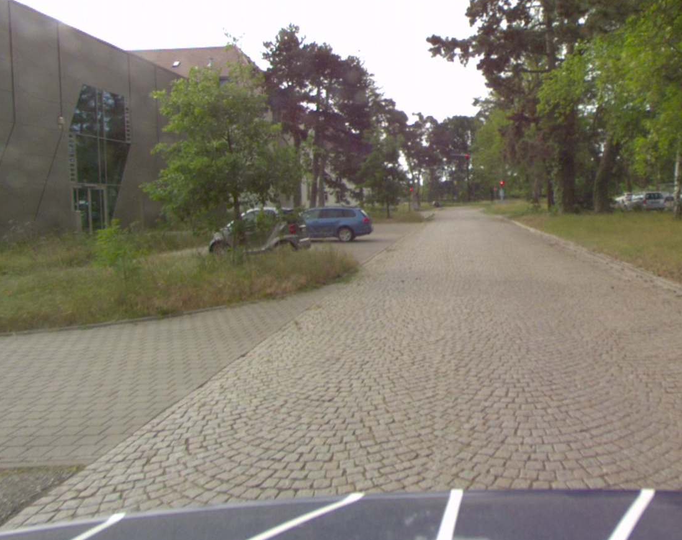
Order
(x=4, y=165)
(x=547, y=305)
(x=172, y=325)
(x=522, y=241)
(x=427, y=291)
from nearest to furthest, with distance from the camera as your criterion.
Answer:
(x=547, y=305) < (x=172, y=325) < (x=427, y=291) < (x=522, y=241) < (x=4, y=165)

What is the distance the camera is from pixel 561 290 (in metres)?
9.33

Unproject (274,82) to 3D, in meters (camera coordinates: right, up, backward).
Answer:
(-5.34, 16.63, -50.99)

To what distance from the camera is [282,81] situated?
5334 cm

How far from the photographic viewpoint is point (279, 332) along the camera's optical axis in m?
8.21

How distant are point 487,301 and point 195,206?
23.5ft

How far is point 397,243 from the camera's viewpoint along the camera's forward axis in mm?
23658

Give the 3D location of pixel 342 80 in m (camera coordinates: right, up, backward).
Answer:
(0.53, 17.05, -50.42)

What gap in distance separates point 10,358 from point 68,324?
1.13 meters

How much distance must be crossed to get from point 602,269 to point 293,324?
7.41 metres

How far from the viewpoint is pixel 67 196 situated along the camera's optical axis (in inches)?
1117

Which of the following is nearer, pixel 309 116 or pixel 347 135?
pixel 347 135

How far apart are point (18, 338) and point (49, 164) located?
21158 millimetres

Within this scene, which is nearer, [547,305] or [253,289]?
[547,305]

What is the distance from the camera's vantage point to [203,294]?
10.1 metres

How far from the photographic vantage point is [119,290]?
9814mm

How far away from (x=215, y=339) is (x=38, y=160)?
22.2 meters

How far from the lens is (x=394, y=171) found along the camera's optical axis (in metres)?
43.8

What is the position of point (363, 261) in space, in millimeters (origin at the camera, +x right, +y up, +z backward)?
(866, 284, -17166)

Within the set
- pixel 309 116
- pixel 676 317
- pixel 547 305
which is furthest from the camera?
pixel 309 116

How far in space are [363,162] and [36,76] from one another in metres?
30.8

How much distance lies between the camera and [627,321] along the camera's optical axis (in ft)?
22.5
